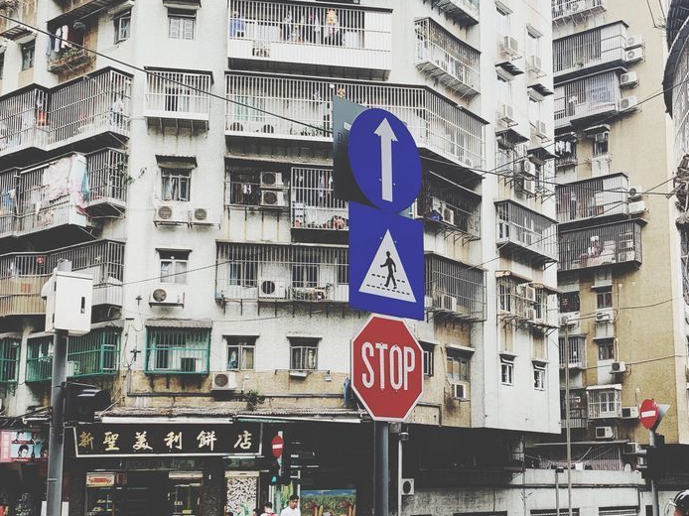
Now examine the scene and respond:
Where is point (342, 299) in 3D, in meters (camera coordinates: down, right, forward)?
(1.36, -0.06, 30.76)

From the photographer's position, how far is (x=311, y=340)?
30.9 meters

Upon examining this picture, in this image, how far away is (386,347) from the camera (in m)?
4.90

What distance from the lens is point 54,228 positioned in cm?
3237

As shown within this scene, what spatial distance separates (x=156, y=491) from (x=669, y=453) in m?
22.8

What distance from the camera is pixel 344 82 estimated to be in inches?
1271

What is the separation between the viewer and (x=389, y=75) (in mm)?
32746

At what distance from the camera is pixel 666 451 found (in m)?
12.5

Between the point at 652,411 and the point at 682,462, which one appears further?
the point at 682,462

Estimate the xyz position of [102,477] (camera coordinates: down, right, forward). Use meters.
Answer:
(7.39, -8.05, 31.79)

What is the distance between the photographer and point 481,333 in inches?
1349

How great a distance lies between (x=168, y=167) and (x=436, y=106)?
9.21m

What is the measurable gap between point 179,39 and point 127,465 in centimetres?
1443

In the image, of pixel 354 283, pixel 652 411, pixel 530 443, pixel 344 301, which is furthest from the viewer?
pixel 530 443

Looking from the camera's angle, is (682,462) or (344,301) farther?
(682,462)

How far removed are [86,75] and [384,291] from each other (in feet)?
97.7

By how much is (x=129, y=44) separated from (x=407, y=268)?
1171 inches

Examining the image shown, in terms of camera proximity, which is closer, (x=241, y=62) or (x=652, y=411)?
(x=652, y=411)

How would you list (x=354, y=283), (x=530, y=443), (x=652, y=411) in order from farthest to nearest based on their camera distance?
(x=530, y=443) > (x=652, y=411) > (x=354, y=283)

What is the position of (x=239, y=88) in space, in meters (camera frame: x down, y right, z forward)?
(-5.53, -3.38, 32.00)

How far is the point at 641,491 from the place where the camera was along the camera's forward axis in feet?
139

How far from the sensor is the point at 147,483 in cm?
3190

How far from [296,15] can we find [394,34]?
11.3 ft
